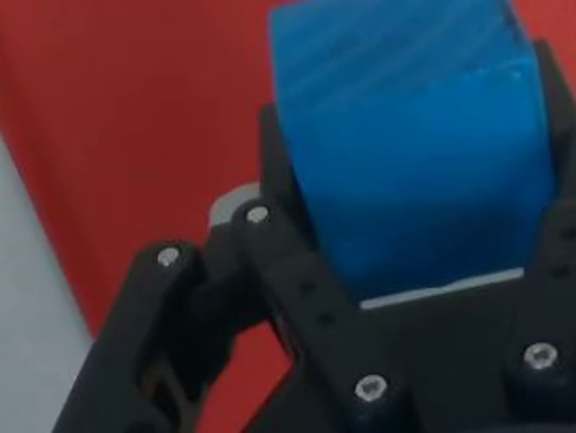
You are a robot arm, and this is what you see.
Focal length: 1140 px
Please compare the spot at pixel (240, 360) and the spot at pixel (89, 12) and say which is nearer to the camera. -> the spot at pixel (89, 12)
Tell me how far into the scene the red tray at (138, 48) sits, measured from the camera. -> 41.3cm
Give me the range from the camera to the spot at pixel (209, 128). -> 43.3cm
What distance is the spot at pixel (104, 313) from the camera at? -> 47.3cm
